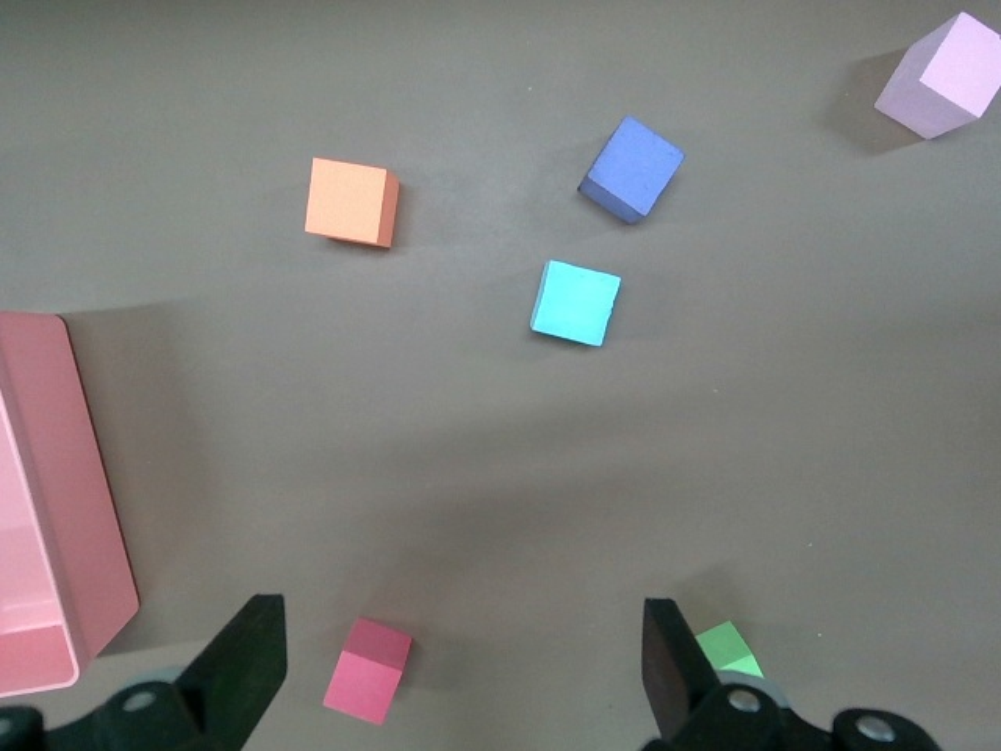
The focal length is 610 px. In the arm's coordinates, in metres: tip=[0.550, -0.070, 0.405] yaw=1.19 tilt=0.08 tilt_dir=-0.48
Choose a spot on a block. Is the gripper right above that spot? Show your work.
Block: pixel (637, 163)
Going straight down, the gripper lands at: (497, 376)
Error right in the image ≈ 0.116 m
Error up in the image ≈ 0.179 m
Image right, in the arm's axes = (cos(yaw), sin(yaw)) = (cos(1.19), sin(1.19)) = (0.372, 0.928)
Image up, in the arm's axes = (-sin(yaw), cos(yaw)) = (-0.928, 0.372)
Move = error right × image right + error up × image up = 0.116 × (0.372, 0.928) + 0.179 × (-0.928, 0.372) = (-0.123, 0.174) m
New position = tip + move = (0.550, -0.070) + (-0.123, 0.174) = (0.427, 0.104) m
Distance to move = √((-0.123)² + 0.174²) = 0.213 m
Lined up (within 0.02 m)? 0.213 ≥ 0.02, so no
